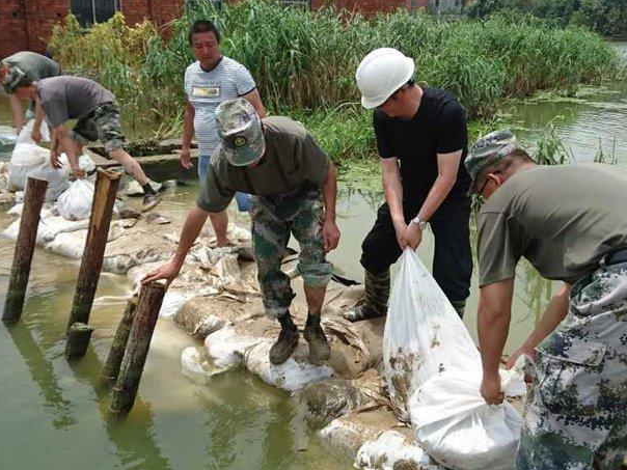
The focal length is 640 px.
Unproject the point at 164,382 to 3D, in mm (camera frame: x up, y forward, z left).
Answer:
(-748, 3264, 759)

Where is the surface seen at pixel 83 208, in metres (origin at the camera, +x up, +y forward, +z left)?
(0.22, 5.23, 1.90)

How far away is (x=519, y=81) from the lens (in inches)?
543

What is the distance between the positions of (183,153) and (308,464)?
3091 mm

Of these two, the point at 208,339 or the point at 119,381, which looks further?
the point at 208,339

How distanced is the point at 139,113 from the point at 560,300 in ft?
23.4

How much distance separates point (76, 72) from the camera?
1019 centimetres

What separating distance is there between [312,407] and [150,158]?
485cm

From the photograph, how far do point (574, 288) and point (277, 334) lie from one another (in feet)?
6.43

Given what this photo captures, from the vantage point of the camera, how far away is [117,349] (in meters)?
3.11

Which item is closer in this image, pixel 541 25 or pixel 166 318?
pixel 166 318

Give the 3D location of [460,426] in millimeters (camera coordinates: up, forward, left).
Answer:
(-665, 2237, -509)

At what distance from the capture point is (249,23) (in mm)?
7882

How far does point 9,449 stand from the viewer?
9.00 feet

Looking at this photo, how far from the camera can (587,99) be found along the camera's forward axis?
45.7ft

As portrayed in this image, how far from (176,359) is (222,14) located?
5811 mm

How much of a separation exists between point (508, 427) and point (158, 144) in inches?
236

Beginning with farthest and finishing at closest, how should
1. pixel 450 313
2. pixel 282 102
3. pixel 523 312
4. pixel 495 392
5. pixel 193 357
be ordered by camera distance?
1. pixel 282 102
2. pixel 523 312
3. pixel 193 357
4. pixel 450 313
5. pixel 495 392

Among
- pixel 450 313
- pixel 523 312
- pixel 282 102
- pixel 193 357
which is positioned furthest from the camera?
pixel 282 102

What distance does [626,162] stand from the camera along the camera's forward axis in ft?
25.6

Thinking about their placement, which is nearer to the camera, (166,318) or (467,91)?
(166,318)

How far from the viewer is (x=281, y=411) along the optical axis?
9.88 feet

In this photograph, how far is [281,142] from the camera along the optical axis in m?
2.75
